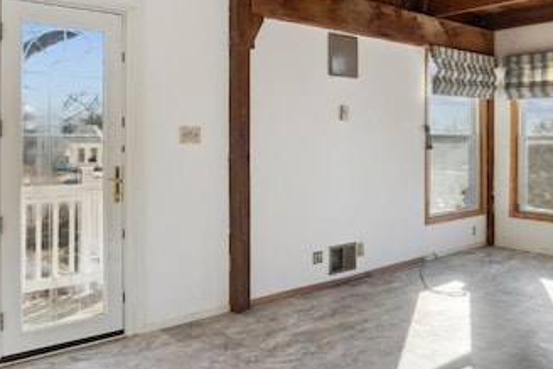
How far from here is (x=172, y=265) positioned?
11.4ft

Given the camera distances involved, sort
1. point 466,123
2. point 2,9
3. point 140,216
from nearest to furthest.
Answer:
point 2,9, point 140,216, point 466,123

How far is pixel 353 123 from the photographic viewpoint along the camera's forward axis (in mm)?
4703

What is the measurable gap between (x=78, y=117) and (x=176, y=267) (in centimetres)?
120

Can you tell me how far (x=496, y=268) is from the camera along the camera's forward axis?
5.25 meters

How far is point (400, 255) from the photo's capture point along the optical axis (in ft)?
17.2

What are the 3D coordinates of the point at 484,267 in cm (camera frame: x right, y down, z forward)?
(197, 77, 530)

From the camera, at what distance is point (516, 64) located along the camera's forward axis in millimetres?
5857

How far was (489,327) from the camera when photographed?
12.0 feet

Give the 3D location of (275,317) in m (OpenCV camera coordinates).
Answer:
(-0.02, 0.92, 3.72)

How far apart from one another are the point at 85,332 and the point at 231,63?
2.05m

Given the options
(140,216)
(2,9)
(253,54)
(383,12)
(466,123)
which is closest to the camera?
(2,9)

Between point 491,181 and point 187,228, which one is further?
point 491,181

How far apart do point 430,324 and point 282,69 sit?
212cm

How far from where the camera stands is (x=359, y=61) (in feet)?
15.5

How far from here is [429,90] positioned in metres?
5.49

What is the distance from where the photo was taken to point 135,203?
3.22 m

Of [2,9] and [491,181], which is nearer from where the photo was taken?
[2,9]

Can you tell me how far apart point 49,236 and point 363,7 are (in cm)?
326

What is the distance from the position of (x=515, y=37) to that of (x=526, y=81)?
0.58m

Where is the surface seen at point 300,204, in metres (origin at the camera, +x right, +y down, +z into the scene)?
(0.18, 0.15, 4.27)

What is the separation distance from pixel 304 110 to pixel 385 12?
136 centimetres

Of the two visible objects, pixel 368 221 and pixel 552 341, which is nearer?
pixel 552 341
